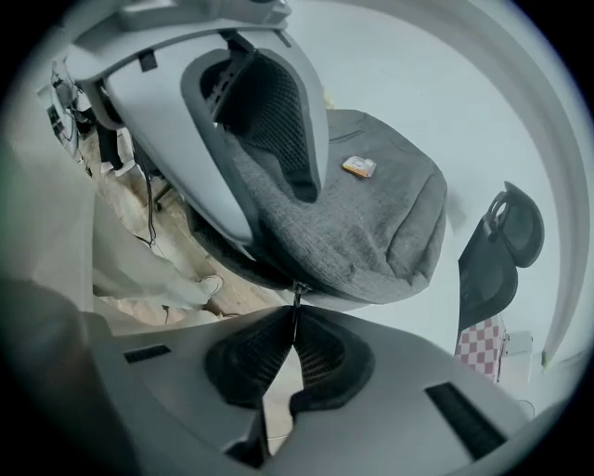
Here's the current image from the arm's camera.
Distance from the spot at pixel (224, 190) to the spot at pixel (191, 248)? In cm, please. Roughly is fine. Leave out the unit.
102
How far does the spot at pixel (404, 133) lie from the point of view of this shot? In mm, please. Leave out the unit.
435
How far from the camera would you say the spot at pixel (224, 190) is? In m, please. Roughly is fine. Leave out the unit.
0.06
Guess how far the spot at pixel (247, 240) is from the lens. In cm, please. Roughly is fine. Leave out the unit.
8
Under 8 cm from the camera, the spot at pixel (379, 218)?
no
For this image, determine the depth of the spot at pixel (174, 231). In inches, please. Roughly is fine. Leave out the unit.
33
